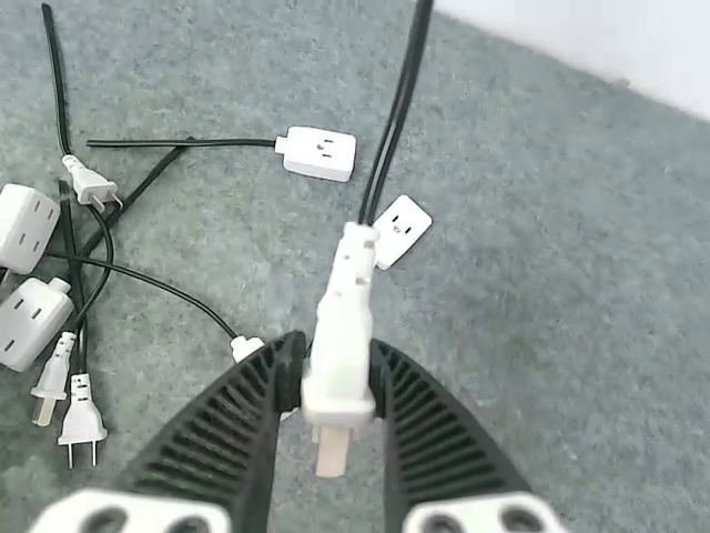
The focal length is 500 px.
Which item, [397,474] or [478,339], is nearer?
[397,474]

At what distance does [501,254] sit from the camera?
1.276 ft

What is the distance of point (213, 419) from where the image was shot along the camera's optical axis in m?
0.094

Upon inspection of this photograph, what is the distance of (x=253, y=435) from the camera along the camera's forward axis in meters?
0.092

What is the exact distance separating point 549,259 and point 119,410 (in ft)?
1.057

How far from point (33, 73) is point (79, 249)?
14.1cm

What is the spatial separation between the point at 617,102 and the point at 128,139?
1.374ft

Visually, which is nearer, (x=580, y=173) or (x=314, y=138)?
(x=314, y=138)

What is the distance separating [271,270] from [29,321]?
14.4cm

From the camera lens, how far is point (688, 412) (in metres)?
0.379

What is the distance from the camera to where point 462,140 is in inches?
16.34

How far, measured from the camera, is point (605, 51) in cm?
44.2

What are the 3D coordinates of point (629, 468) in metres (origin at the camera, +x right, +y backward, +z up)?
(0.187, -0.357, -0.143)

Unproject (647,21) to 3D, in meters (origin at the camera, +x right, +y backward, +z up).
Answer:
(0.228, -0.405, 0.199)

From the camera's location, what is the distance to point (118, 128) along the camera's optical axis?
358 millimetres

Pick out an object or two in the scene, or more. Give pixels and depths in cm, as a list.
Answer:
- black lead (320,153): 36.0 cm
- small square white socket plate (403,227): 35.5 cm

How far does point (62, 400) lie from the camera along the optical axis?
0.297m

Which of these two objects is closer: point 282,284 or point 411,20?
point 282,284
